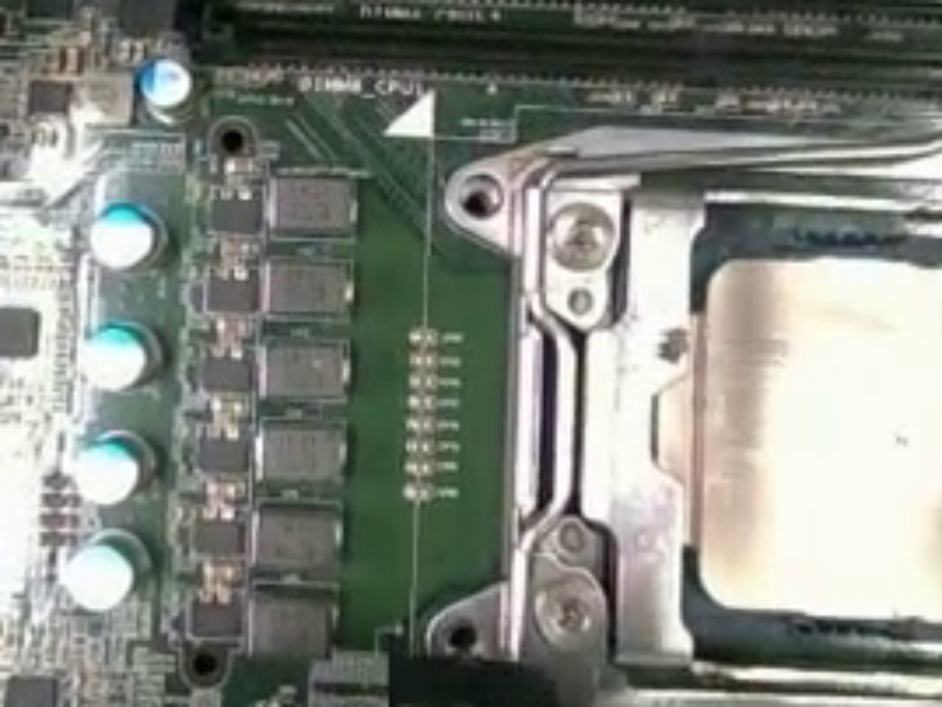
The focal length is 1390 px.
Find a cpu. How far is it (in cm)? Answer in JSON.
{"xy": [863, 414], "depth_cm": 17.2}
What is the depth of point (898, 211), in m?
0.18
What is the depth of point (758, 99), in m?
0.18
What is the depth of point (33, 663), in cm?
17.5
